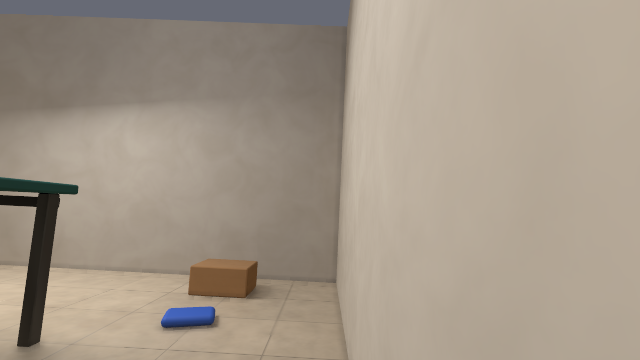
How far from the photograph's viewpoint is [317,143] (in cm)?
304.4

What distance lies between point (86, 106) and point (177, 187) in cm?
128.8

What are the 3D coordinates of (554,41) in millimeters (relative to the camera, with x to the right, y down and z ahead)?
(152, -90, 197)

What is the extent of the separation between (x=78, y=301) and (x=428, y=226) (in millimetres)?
2494

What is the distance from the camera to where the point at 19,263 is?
297.0cm

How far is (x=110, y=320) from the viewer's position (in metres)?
1.731

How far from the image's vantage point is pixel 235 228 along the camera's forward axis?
2972mm

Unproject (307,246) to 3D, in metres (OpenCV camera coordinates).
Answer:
(-0.121, 0.644, 2.944)

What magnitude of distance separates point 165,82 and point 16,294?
2.133m

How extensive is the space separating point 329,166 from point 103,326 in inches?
82.13

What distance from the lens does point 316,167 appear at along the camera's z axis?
3.020 metres

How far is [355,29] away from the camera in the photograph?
196.9 centimetres

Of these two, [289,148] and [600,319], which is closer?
[600,319]

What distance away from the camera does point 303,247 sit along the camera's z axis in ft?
9.657

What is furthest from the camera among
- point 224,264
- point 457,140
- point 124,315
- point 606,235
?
point 224,264

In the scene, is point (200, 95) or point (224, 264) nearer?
point (224, 264)

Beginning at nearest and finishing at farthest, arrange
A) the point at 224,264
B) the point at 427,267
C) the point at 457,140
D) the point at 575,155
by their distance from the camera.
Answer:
the point at 575,155, the point at 457,140, the point at 427,267, the point at 224,264

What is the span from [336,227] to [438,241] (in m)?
2.607

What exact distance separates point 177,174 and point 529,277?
3.233 meters

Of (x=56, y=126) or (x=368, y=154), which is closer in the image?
(x=368, y=154)

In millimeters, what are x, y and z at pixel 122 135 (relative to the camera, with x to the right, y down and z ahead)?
(-2004, -452, 3084)

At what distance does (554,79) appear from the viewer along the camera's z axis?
0.642ft

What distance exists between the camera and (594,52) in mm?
167
